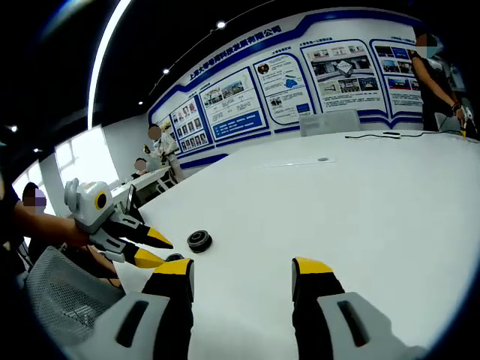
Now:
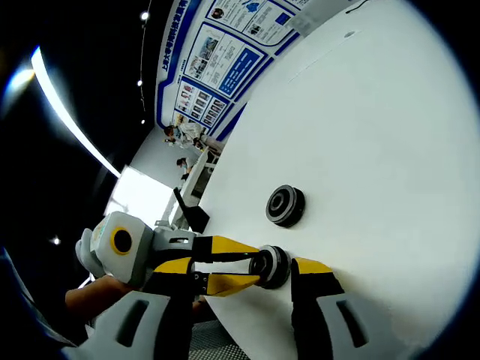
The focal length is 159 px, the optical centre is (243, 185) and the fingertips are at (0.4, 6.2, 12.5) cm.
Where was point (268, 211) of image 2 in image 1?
[189, 238]
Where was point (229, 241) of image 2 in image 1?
[159, 234]
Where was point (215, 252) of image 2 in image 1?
[149, 235]
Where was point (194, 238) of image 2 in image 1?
[139, 224]
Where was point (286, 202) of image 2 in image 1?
[200, 238]
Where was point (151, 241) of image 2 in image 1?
[111, 213]
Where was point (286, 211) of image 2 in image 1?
[198, 242]
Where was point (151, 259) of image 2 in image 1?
[105, 223]
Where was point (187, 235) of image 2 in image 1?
[135, 220]
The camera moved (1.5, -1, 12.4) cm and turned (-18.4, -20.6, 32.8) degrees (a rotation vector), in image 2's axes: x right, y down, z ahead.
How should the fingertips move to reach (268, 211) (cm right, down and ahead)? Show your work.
Same point in image 1: (189, 238)
Lens distortion: too large to triangulate
Estimated depth ≈ 16.8 cm
Right of the camera ≈ 2.8 cm
Down from the camera ≈ 2.8 cm
Offset = (right, down, depth) - fingertips = (2.8, 2.8, 16.8) - (0.4, 6.2, 12.5) = (2.4, -3.4, 4.3) cm
Between the fingers? no
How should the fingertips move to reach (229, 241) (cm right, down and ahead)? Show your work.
Same point in image 1: (159, 234)
Lens distortion: too large to triangulate
Estimated depth ≈ 14.8 cm
Right of the camera ≈ -1.3 cm
Down from the camera ≈ 5.5 cm
Offset = (right, down, depth) - fingertips = (-1.3, 5.5, 14.8) - (0.4, 6.2, 12.5) = (-1.7, -0.7, 2.3) cm
Between the fingers? no
